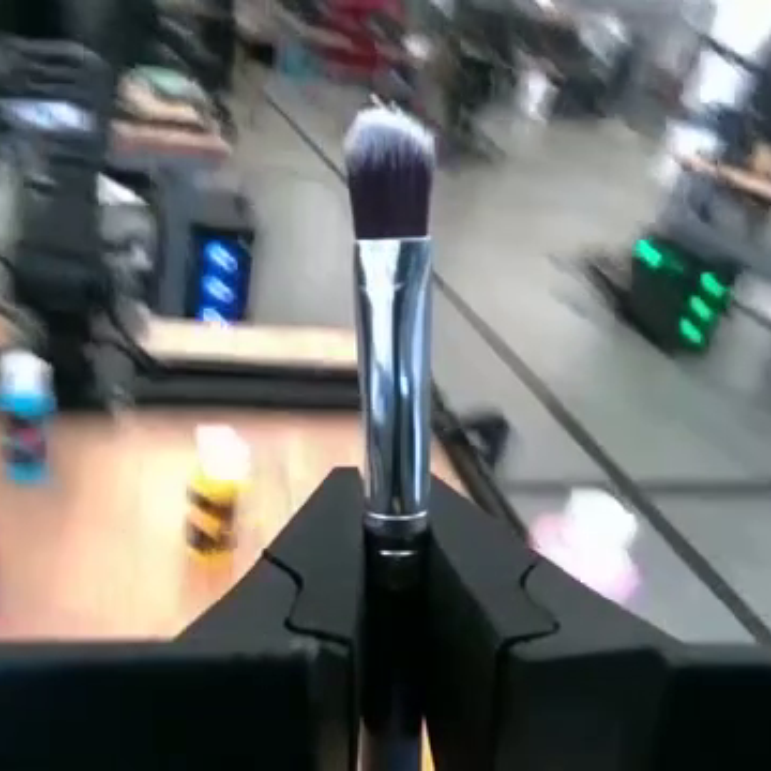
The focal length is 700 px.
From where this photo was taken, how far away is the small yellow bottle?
~46.0 cm
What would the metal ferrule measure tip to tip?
~3.6 cm
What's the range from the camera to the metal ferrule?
~8.1 cm
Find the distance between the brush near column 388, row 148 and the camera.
~7.7 cm
